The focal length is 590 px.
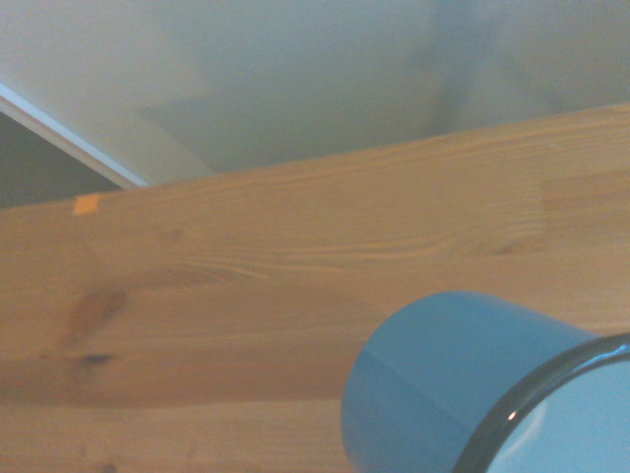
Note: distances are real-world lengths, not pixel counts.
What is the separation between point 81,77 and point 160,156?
0.743ft

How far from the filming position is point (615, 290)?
1.035 ft

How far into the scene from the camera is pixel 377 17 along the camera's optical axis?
69.7 cm

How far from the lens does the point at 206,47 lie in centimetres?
75.8

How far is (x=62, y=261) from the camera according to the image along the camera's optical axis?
470 millimetres

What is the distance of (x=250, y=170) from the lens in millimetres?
430

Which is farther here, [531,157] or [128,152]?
[128,152]

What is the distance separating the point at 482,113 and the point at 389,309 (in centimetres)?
59.7

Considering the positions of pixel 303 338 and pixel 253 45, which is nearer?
pixel 303 338

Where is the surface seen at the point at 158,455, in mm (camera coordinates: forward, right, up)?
(382, -97, -135)

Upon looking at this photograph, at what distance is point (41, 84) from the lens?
0.85m

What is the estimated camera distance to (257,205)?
1.373 ft

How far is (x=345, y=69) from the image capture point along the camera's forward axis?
78.8cm

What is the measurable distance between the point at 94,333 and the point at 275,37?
1.482 ft

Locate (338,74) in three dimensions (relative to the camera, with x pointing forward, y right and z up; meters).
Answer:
(0.798, 0.035, 0.226)

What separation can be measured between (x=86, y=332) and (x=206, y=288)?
10.1 cm

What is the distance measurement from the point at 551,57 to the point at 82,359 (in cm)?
64.6

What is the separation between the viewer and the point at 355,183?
15.50 inches

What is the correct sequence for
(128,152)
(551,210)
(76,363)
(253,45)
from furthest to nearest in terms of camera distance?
1. (128,152)
2. (253,45)
3. (76,363)
4. (551,210)

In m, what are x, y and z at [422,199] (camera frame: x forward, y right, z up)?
(0.372, 0.069, 0.028)

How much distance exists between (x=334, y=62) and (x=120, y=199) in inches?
16.05

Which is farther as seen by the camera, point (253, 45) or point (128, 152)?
point (128, 152)

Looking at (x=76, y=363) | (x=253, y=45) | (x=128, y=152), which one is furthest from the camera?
(x=128, y=152)
